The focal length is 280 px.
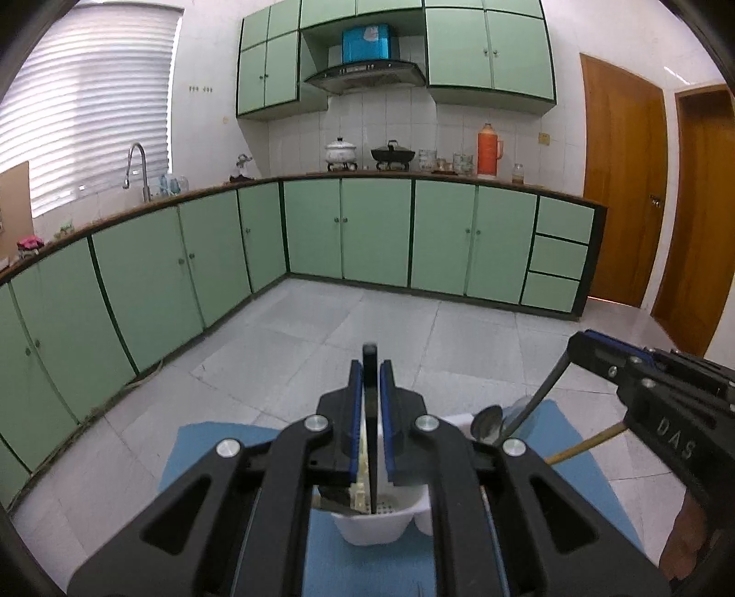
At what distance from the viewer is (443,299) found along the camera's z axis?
176.8cm

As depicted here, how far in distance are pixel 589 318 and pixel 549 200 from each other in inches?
35.23

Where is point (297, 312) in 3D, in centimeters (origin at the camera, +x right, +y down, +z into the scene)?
(-42.7, 6.6, 162.9)

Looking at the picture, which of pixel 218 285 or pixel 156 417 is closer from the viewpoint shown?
pixel 156 417

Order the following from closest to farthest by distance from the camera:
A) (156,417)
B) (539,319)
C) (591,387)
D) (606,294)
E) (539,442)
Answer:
1. (539,442)
2. (156,417)
3. (591,387)
4. (539,319)
5. (606,294)

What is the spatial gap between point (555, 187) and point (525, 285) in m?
0.854

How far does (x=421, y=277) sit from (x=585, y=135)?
5.561 ft

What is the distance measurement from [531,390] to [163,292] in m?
1.714

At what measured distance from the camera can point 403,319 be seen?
61.20 inches

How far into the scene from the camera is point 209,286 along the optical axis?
134.9cm

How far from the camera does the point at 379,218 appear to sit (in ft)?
5.481

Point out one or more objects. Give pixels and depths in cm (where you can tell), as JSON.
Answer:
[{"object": "thin dark utensil", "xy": [371, 459]}, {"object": "metal handle", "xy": [542, 395]}, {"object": "blue mat", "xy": [197, 444], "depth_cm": 29.1}]

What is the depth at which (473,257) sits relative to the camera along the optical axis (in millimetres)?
1566

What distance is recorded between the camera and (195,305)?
1.270m

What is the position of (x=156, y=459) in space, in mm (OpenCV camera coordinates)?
(-757, 559, 668)

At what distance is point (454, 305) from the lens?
169.9cm

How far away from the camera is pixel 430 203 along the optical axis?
1.518 m

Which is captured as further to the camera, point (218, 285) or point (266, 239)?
point (266, 239)
